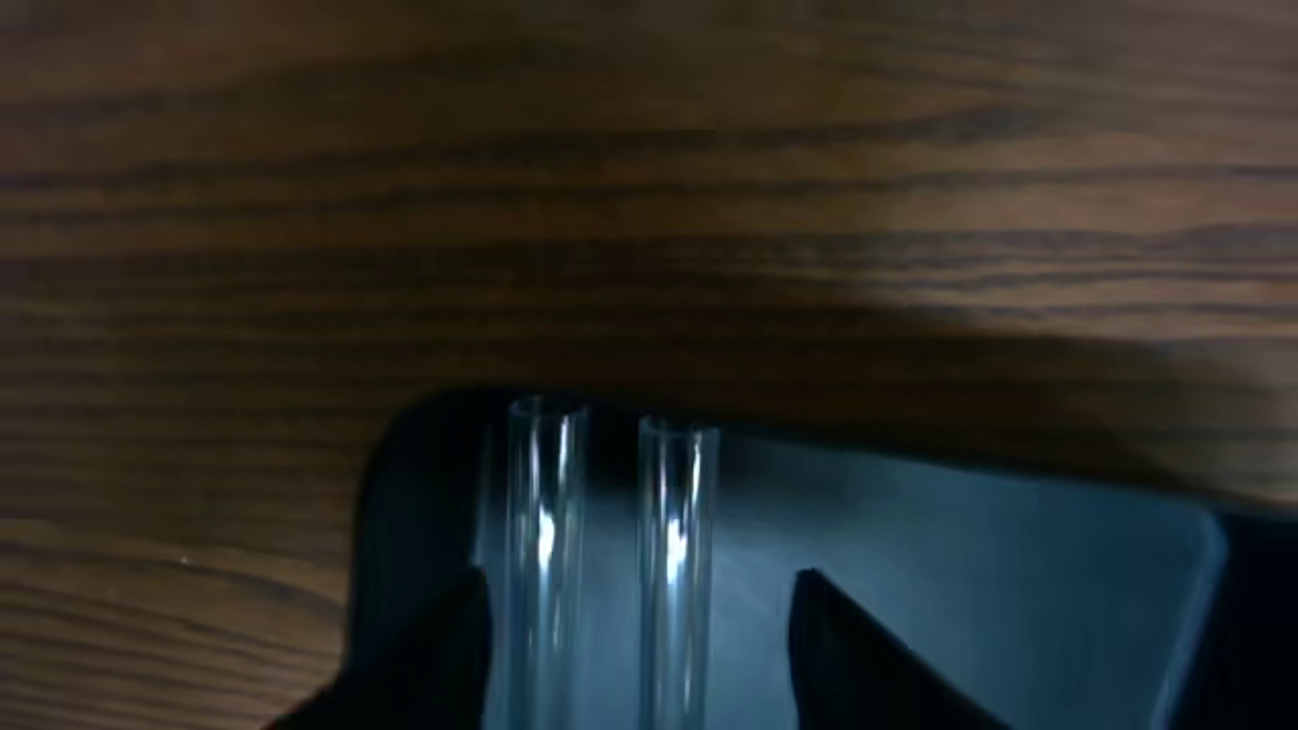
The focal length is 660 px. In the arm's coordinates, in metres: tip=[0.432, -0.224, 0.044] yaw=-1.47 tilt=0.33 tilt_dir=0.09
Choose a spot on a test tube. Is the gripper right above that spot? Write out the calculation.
Test tube: pixel (678, 447)
Where the gripper would land: (640, 497)
Error right in the picture ≈ 0.007 m
Error up in the picture ≈ 0.011 m
Picture right, in the arm's axes = (cos(yaw), sin(yaw)) = (cos(-1.47), sin(-1.47)) = (0.101, -0.995)
Picture up, in the arm's axes = (-sin(yaw), cos(yaw)) = (0.995, 0.101)
Move = error right × picture right + error up × picture up = 0.007 × (0.101, -0.995) + 0.011 × (0.995, 0.101) = (0.012, -0.006) m
Goal = tip + move = (0.432, -0.224) + (0.012, -0.006) = (0.444, -0.230) m
Distance to move = √(0.012² + (-0.006)²) = 0.013 m
Lined up (within 0.02 m)? 0.013 < 0.02, so yes
